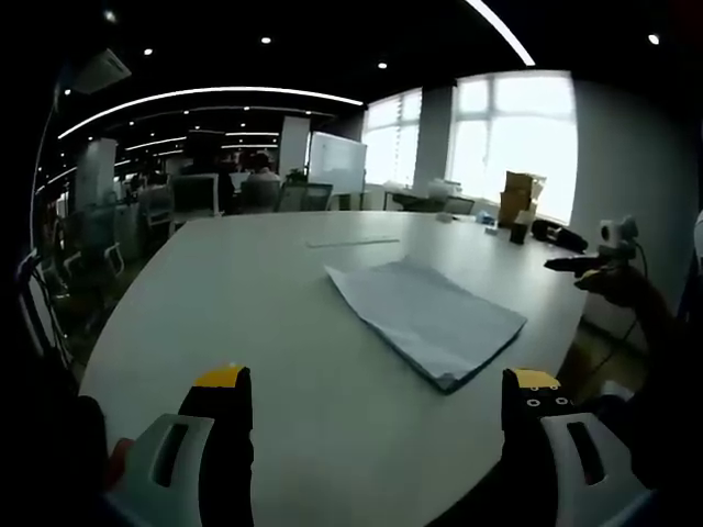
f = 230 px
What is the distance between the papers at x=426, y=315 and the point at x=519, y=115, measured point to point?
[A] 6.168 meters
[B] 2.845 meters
B
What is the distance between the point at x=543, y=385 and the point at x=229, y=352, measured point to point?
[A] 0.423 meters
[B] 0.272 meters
B
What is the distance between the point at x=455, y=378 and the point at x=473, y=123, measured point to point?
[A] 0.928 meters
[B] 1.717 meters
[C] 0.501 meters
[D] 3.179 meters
D
